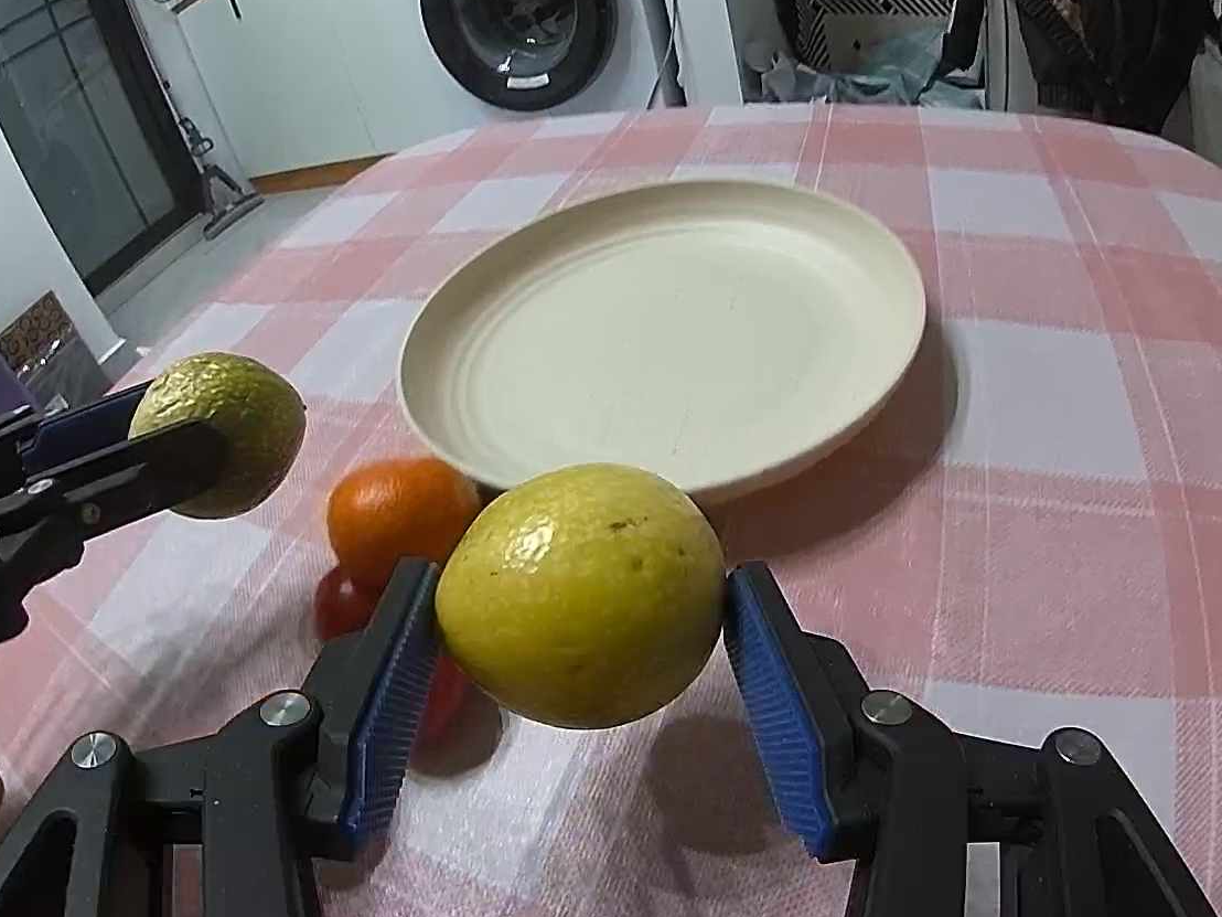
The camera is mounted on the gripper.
Q1. First claim: the tomato near (345, 604) is not nearer the camera than the wrinkled yellow fruit near (579, 598). Second claim: the wrinkled yellow fruit near (579, 598) is not nearer the camera than the tomato near (345, 604). Which is accurate, the first claim or the second claim?
A1. The first claim.

Q2. Assuming the wrinkled yellow fruit near (579, 598) and the tomato near (345, 604) were identical in real size, which would cover more pixels, the tomato near (345, 604) or the wrinkled yellow fruit near (579, 598)?
A2. The wrinkled yellow fruit.

Q3. If I poke the left side of the wrinkled yellow fruit near (579, 598), as seen in the image, does it move closer to the tomato near (345, 604)?
A3. No.

Q4. If the tomato near (345, 604) were slid straight toward the wrinkled yellow fruit near (579, 598), would it move left or right across the image?
A4. Right.

